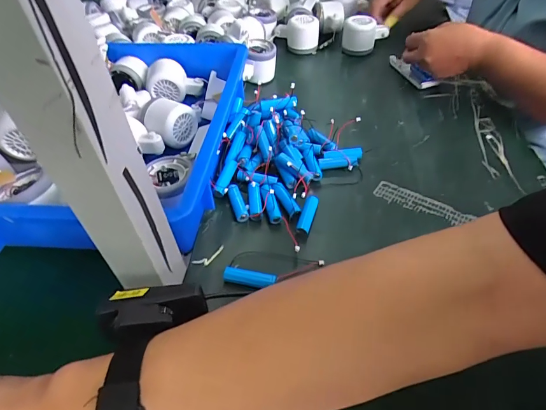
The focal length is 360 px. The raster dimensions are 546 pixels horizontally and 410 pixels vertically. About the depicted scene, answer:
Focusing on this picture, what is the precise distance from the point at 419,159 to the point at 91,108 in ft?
1.321

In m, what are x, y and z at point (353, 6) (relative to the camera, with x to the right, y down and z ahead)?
(0.173, -0.425, 0.773)

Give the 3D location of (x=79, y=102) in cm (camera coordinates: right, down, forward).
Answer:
(-9.5, -5.0, 17.7)

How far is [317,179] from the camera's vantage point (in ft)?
1.437

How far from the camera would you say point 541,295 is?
17.9 cm

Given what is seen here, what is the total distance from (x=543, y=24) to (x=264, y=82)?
0.411 metres

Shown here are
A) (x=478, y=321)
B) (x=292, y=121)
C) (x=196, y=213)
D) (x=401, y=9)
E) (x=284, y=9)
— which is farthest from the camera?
(x=284, y=9)

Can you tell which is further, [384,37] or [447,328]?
[384,37]

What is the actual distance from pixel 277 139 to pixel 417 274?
0.983ft

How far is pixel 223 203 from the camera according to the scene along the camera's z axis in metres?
0.411

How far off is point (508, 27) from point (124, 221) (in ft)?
2.106

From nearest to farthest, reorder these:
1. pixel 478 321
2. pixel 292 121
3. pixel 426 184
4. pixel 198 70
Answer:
1. pixel 478 321
2. pixel 426 184
3. pixel 292 121
4. pixel 198 70

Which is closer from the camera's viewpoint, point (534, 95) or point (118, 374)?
point (118, 374)

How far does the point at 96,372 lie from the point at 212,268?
0.158m

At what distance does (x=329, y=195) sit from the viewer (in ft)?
1.393

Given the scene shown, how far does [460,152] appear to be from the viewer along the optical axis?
1.552 feet

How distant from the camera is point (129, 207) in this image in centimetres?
23.3

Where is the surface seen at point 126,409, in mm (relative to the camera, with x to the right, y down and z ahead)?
(-75, 105, 185)

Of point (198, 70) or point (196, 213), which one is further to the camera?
point (198, 70)

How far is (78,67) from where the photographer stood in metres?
0.176

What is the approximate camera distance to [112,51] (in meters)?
0.576

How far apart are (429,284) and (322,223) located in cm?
19.4

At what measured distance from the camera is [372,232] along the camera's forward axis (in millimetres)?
383
